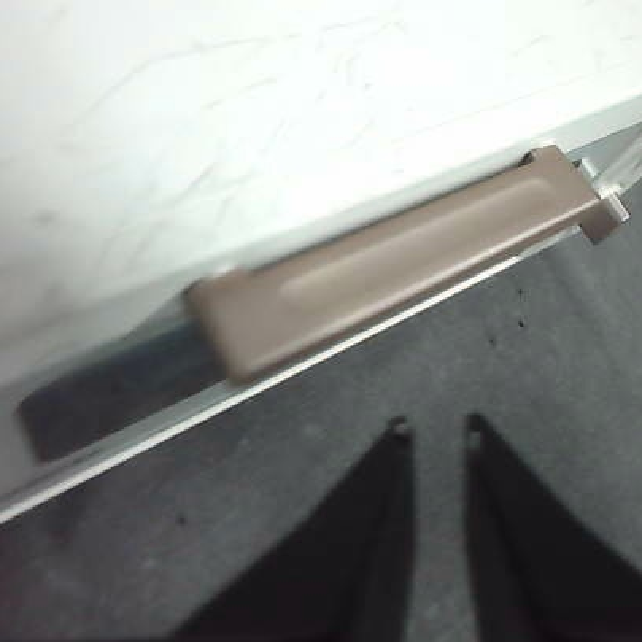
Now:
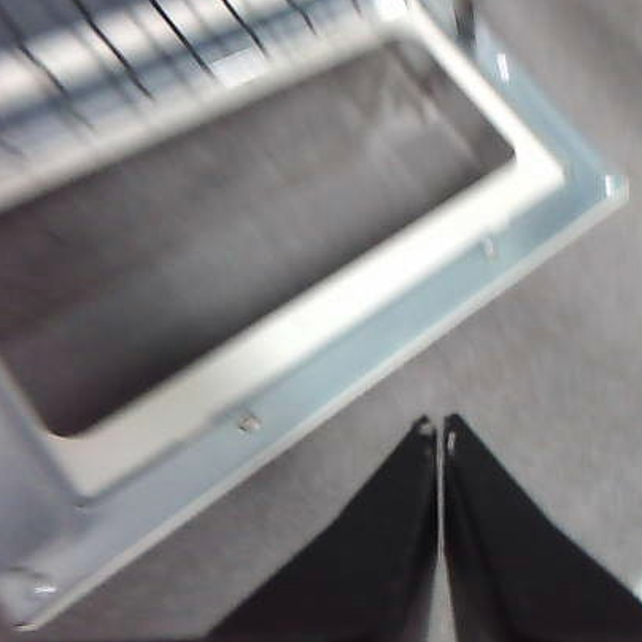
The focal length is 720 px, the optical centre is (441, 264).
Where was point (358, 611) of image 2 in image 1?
on the gripper
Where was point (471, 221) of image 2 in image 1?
hidden
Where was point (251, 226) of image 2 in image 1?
hidden
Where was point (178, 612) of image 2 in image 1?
out of view
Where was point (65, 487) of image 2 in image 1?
out of view
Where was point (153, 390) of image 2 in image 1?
out of view
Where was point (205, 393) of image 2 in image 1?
out of view
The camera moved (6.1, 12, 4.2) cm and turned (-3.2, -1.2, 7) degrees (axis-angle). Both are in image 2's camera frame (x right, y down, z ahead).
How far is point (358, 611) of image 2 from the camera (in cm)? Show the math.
In image 1: it moves with the camera, so can't triangulate
Estimated depth ≈ 7.0 cm
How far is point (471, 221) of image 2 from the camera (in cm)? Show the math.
In image 1: hidden, so can't triangulate
Estimated depth ≈ 31.5 cm
